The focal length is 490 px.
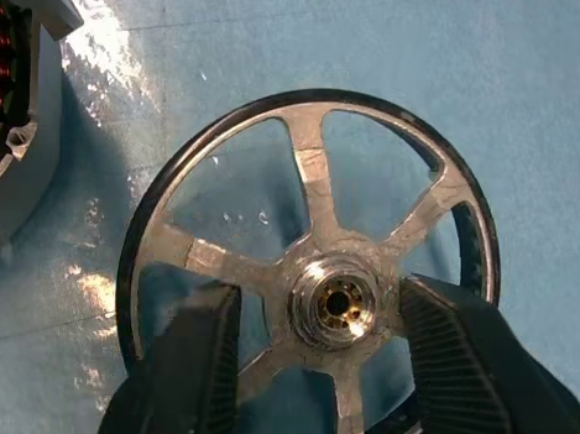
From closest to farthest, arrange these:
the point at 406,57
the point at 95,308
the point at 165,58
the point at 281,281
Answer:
the point at 281,281, the point at 95,308, the point at 165,58, the point at 406,57

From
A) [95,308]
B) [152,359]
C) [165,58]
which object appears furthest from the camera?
[165,58]

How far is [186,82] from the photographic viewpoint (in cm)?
13.8

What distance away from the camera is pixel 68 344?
112 millimetres

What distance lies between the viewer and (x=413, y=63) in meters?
0.17

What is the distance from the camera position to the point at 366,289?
9.6 cm

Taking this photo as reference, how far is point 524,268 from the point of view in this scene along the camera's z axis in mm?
162

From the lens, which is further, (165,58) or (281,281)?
(165,58)

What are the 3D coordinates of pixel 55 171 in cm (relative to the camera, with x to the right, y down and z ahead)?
(-5.4, -1.0, 11.0)

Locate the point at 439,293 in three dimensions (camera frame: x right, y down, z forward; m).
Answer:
(0.025, 0.013, 0.084)

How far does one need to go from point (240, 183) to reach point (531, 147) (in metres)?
0.11

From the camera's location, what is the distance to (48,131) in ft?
0.34

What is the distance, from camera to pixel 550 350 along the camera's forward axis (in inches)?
6.24

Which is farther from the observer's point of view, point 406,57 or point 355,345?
point 406,57

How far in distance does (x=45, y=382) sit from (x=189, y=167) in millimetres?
63

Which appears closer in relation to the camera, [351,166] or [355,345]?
[355,345]

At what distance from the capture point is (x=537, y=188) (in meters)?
0.17

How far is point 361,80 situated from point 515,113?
0.06m

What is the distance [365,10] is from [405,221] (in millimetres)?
94

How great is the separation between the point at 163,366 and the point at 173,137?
3.11 inches

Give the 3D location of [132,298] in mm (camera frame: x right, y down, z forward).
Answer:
(-30, 15, 91)

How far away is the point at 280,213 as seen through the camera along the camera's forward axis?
0.440ft

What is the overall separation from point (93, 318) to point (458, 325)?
3.31 inches
